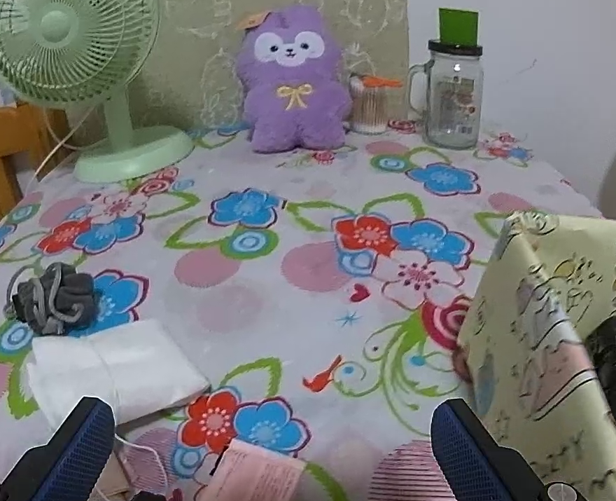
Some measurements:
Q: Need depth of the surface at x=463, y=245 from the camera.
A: Depth: 34.8 cm.
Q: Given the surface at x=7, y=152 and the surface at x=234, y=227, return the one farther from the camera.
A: It's the surface at x=7, y=152.
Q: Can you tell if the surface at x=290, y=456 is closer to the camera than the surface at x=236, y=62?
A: Yep
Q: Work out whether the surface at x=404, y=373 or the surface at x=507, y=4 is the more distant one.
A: The surface at x=507, y=4 is the farther one.
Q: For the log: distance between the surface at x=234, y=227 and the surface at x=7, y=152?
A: Somewhere around 52.6 cm.
